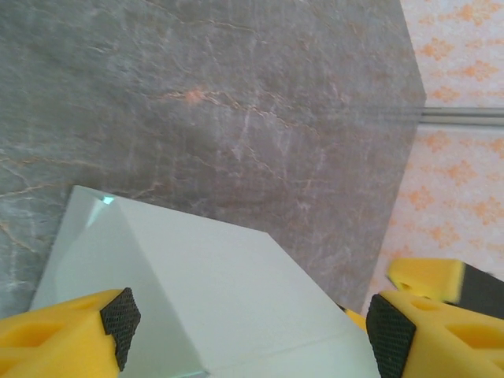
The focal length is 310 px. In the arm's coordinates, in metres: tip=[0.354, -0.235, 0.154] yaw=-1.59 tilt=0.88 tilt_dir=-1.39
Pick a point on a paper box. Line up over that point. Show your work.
Paper box: pixel (230, 307)
Where the gripper would land: (132, 240)
Error right in the picture ≈ 0.017 m
Error up in the picture ≈ -0.026 m
Picture right, in the arm's axes = (cos(yaw), sin(yaw)) = (cos(-1.59), sin(-1.59)) = (-0.019, -1.000)
Picture up, in the arm's axes = (-sin(yaw), cos(yaw)) = (1.000, -0.019)
Move = error right × picture right + error up × picture up = 0.017 × (-0.019, -1.000) + (-0.026) × (1.000, -0.019) = (-0.026, -0.017) m
Goal = tip + move = (0.354, -0.235) + (-0.026, -0.017) = (0.328, -0.252) m
Distance to move = √((-0.026)² + (-0.017)²) = 0.031 m
Lined up before moving (within 0.02 m)? 0.031 ≥ 0.02, so no
